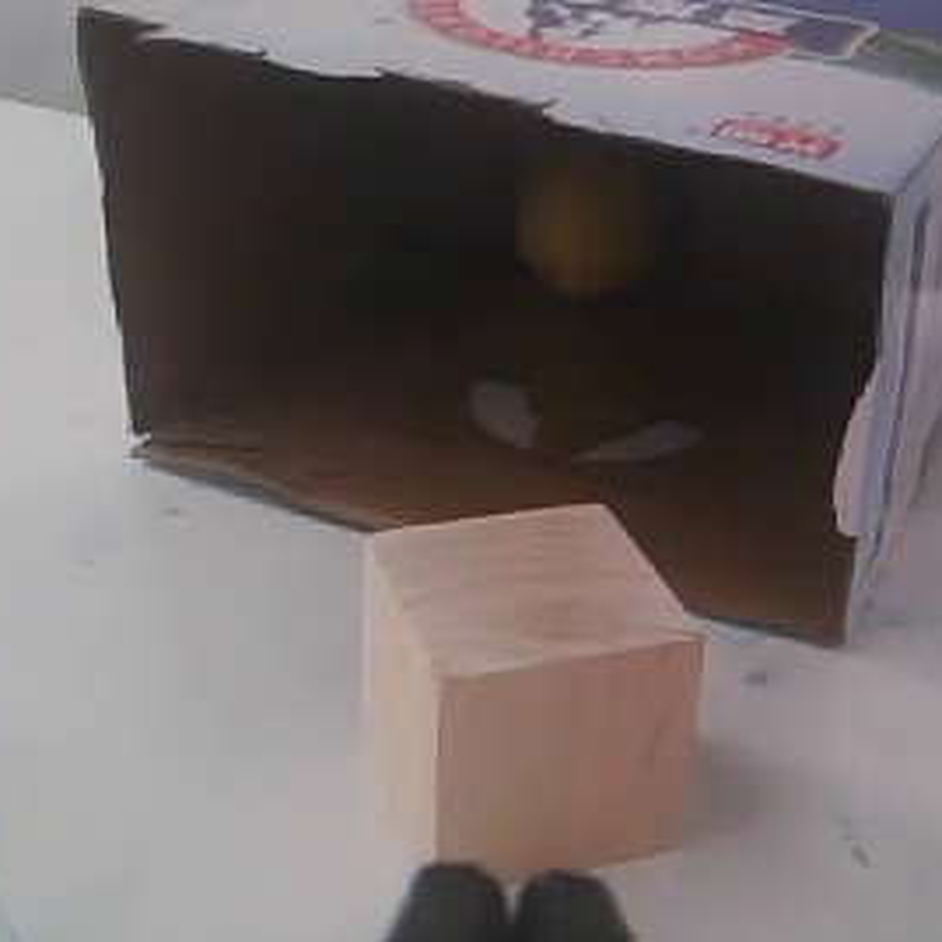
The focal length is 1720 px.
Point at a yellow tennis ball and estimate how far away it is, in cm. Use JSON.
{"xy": [586, 225], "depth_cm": 62.7}
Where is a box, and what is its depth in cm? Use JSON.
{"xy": [446, 232], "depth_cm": 67.7}
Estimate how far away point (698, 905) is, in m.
0.381
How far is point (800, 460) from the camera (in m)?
0.555
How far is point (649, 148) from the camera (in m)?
0.421
